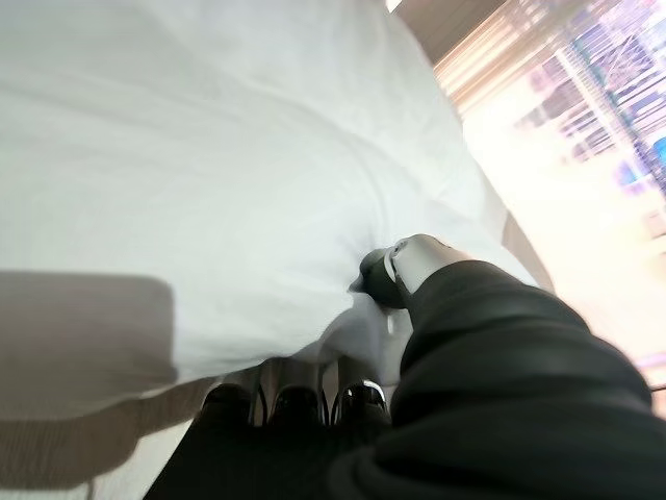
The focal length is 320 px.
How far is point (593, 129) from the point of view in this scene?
7.066 ft

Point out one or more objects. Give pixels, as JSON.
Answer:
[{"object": "cloth", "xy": [209, 188]}]

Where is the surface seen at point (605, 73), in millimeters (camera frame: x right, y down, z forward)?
(1717, -1143, 2019)

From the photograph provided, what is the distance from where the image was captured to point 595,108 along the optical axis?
6.929ft

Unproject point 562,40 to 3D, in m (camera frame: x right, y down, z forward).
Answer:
(1.510, -1.413, 2.112)

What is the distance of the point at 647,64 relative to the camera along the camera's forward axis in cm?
186.7

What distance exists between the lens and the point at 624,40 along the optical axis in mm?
1898

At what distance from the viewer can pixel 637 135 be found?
6.579 ft

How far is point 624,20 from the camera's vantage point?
186.7 cm

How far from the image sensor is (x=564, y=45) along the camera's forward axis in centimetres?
211.4

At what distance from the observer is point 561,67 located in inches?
85.24
